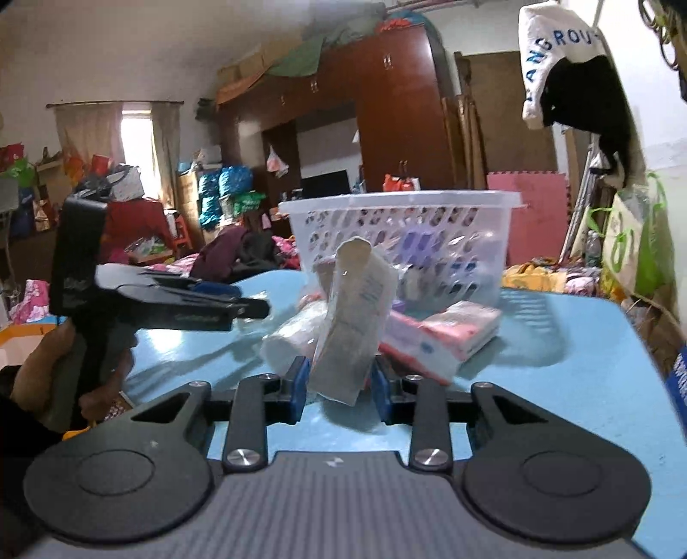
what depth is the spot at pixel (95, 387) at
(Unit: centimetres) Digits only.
17.4
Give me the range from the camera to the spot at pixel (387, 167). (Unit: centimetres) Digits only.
251.9
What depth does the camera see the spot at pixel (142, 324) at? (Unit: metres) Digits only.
0.173
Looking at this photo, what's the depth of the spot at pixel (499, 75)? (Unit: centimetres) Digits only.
214.6
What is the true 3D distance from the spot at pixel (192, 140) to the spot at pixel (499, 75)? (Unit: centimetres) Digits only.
362.4
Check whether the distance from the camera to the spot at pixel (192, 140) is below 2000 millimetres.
nope
